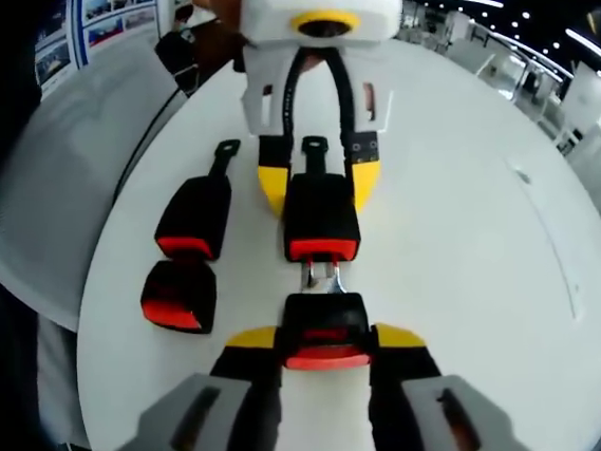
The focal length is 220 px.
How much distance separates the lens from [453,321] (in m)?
0.130

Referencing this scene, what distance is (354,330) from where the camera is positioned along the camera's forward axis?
0.354 feet

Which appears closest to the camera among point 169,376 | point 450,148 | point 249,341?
point 249,341

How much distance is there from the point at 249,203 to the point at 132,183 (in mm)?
174

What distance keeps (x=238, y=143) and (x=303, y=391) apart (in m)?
0.249

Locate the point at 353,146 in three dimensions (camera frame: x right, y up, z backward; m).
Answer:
(0.035, 0.054, -0.141)

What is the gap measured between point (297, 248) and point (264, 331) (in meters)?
0.061

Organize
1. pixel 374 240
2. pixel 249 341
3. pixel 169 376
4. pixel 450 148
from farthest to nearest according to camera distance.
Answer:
pixel 450 148 → pixel 374 240 → pixel 169 376 → pixel 249 341

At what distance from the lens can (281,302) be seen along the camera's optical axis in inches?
5.78

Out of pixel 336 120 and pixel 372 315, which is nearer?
pixel 372 315

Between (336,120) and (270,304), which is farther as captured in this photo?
(336,120)

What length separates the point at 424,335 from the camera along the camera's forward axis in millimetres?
128

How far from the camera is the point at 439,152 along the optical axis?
24.7 cm

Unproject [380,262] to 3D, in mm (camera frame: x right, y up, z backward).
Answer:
(61, -28, -162)

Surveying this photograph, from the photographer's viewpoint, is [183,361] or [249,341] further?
[183,361]

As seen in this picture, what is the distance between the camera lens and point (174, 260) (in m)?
0.144

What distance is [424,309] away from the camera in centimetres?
13.8

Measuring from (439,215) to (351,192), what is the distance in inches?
3.94

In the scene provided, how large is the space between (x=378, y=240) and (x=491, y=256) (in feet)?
0.414

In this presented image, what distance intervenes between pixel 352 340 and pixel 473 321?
115 millimetres

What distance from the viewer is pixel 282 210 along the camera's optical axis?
0.172m

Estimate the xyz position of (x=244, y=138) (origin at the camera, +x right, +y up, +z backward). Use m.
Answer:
(-0.070, 0.106, -0.254)

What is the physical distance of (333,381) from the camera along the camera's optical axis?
0.377ft
